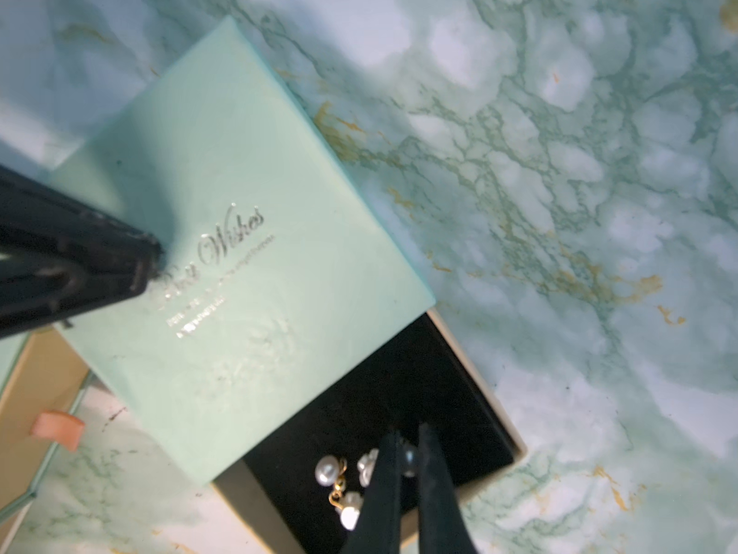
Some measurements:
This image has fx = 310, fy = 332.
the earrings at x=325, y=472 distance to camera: 11 centimeters
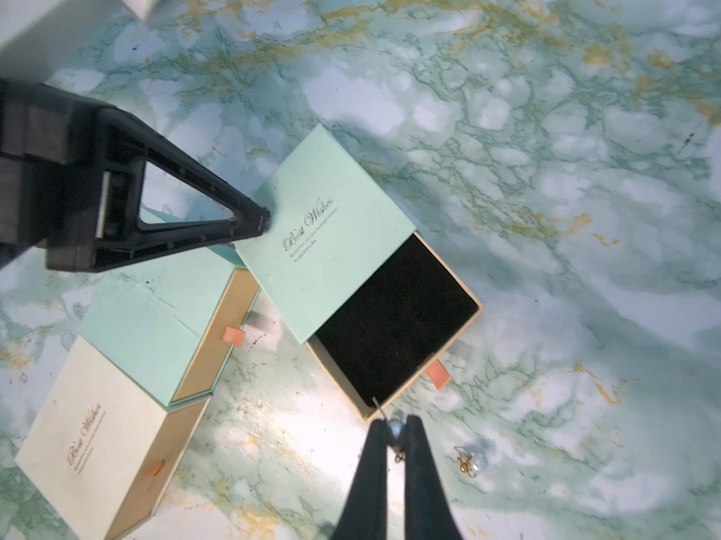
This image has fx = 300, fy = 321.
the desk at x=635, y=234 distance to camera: 16 centimeters
